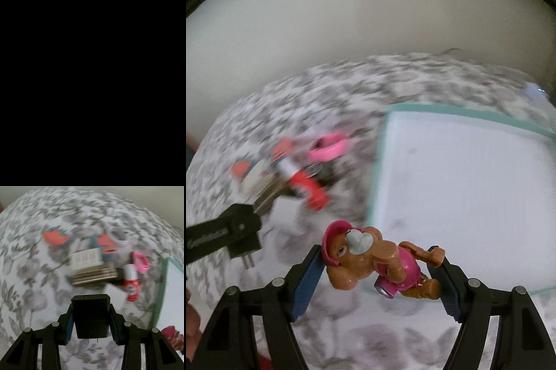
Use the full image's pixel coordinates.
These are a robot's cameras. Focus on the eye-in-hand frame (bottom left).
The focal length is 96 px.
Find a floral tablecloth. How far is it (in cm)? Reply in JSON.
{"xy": [13, 268], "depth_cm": 18.6}
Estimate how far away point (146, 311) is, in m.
0.181
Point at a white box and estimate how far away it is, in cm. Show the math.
Location: (86, 259)
Edges: (69, 263), (101, 255)
Span in pixels = √((101 - 69)² + (263 - 255)²) = 33 px
True span ≈ 5.5 cm
Distance = focal length · true span / span in pixels = 96 · 5.5 / 33 = 16.0 cm
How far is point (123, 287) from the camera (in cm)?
18.3
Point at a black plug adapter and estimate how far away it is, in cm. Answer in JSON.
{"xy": [90, 315], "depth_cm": 9.9}
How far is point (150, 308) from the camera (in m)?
0.183
